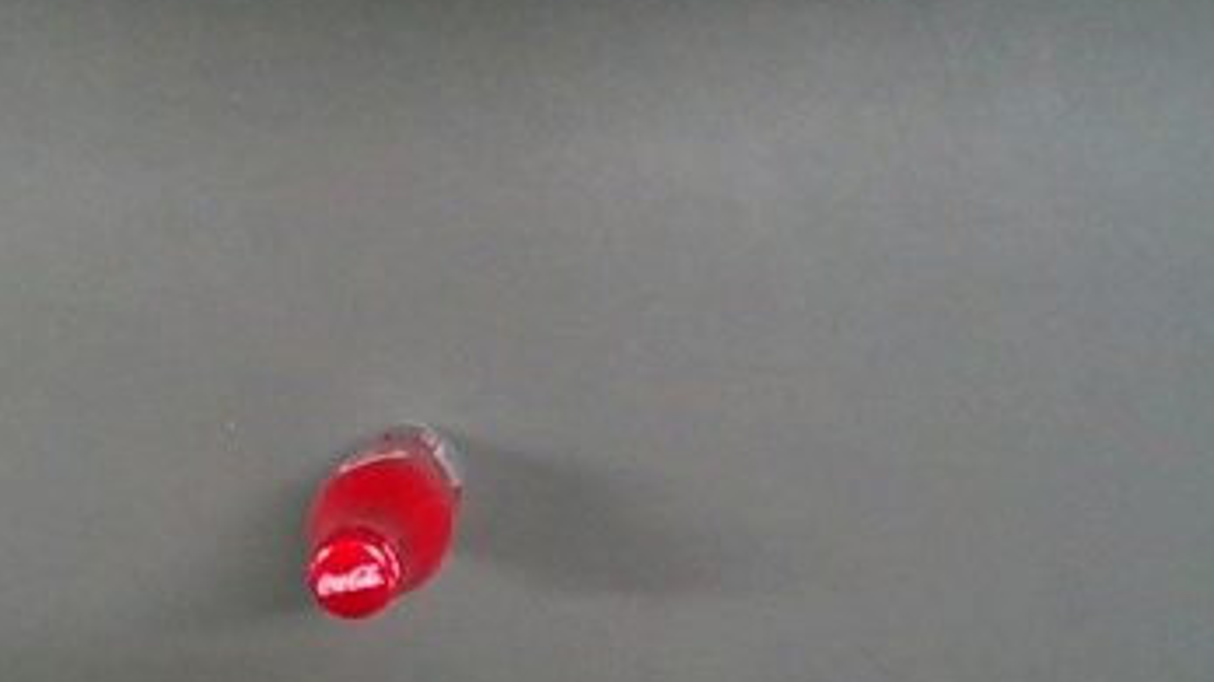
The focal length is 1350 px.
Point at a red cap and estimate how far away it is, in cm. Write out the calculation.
Pixel: (351, 571)
Opposite edges: (322, 605), (384, 544)
Apparent size = √((384 - 322)² + (605 - 544)²) = 87 px
Actual size ≈ 2.7 cm
Depth = focal length · actual size / apparent size = 1350 · 2.7 / 87 = 41.9 cm
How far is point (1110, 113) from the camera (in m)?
0.57
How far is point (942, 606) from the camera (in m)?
0.59
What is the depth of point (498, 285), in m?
0.59
